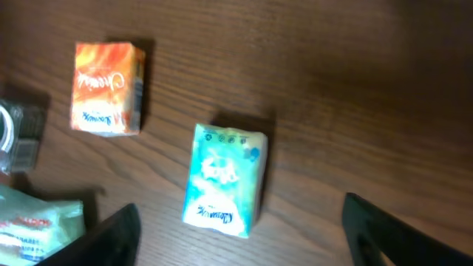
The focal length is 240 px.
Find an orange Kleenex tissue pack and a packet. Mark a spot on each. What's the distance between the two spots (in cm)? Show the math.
Orange Kleenex tissue pack: at (107, 89), depth ≈ 19.1 cm
Packet: at (229, 148), depth ≈ 16.5 cm
Gap in the image plane ≈ 10.8 cm
Depth gap = 19.1 − 16.5 = 2.6 cm
Distance = √(gap in the image plane² + depth gap²) = √(10.8² + 2.6²) = 11.1 cm
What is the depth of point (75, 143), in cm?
23.0
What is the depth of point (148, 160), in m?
0.212
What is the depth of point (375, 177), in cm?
17.3
